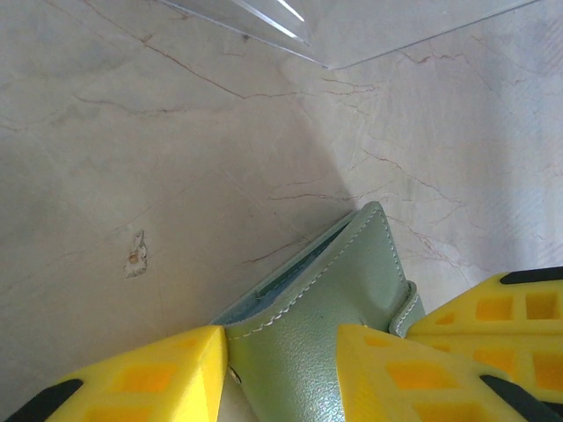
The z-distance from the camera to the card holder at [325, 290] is 108 millimetres.
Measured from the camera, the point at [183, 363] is 69 millimetres away.
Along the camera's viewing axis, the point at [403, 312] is 130 millimetres out.
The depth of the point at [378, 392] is 58 millimetres.
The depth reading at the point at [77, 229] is 76 millimetres.
